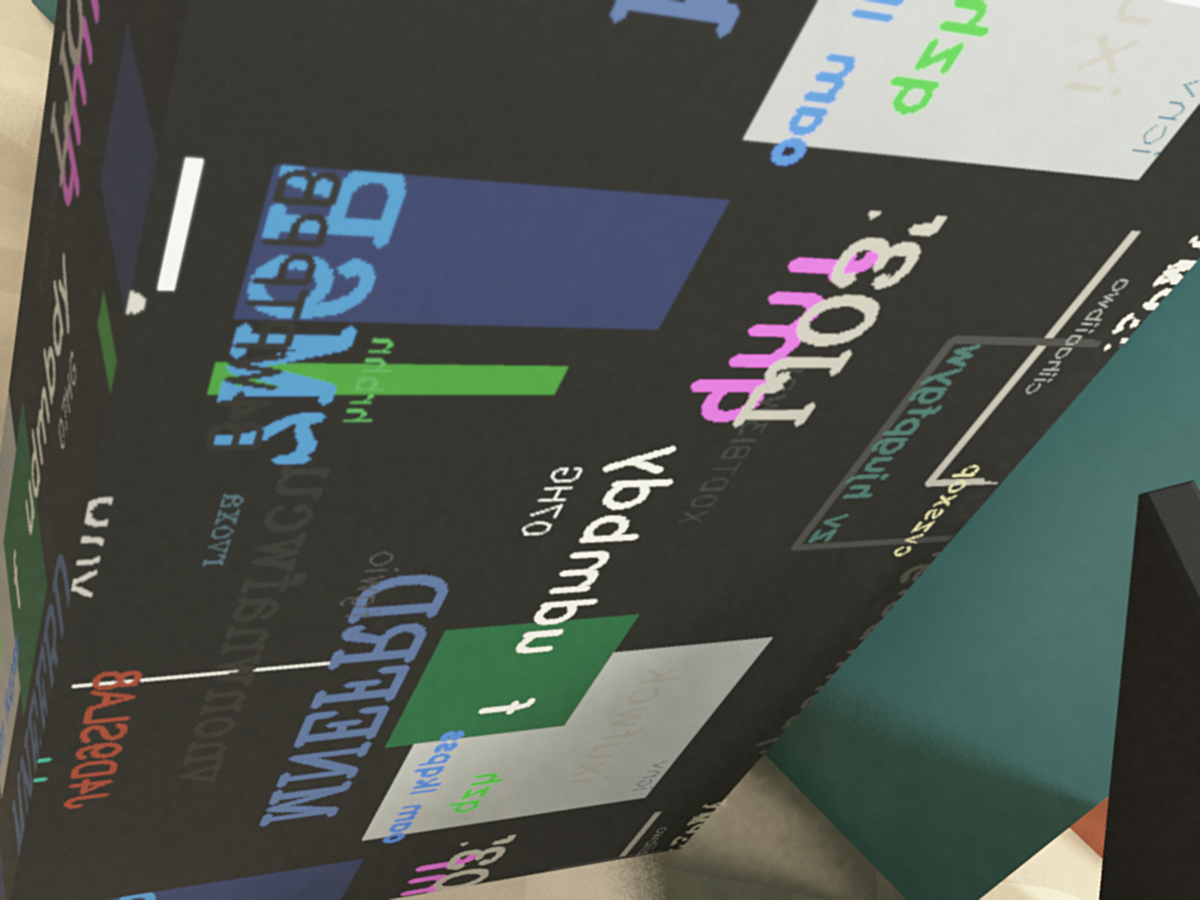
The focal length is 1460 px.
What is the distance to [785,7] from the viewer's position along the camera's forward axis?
0.149 meters

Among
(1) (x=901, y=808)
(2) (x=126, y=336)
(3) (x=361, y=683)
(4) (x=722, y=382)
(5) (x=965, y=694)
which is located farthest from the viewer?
(1) (x=901, y=808)

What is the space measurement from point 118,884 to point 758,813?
6.25 inches

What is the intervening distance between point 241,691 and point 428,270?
8.8cm

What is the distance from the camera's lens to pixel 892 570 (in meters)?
0.261

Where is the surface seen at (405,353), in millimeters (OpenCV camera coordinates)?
(-23, -11, 172)

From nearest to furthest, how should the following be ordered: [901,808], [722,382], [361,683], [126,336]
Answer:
1. [126,336]
2. [722,382]
3. [361,683]
4. [901,808]

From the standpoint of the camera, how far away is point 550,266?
169 mm

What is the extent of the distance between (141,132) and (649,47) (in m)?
0.051

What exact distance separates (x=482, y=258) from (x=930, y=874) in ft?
0.787

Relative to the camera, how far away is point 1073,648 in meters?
0.299

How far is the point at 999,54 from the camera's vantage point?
0.542 ft

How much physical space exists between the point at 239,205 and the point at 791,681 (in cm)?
17.2

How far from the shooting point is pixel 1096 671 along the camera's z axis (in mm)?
298

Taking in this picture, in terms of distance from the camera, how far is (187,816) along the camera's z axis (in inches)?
9.74

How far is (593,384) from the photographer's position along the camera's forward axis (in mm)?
189

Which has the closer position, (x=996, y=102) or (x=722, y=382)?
(x=996, y=102)

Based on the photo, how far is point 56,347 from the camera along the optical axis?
195 millimetres

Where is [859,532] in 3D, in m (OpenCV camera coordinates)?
(0.044, 0.014, 0.246)

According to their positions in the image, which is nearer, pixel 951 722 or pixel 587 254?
pixel 587 254

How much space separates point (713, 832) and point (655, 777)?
0.181 ft

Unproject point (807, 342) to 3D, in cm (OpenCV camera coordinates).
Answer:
(2.8, -1.4, 19.7)
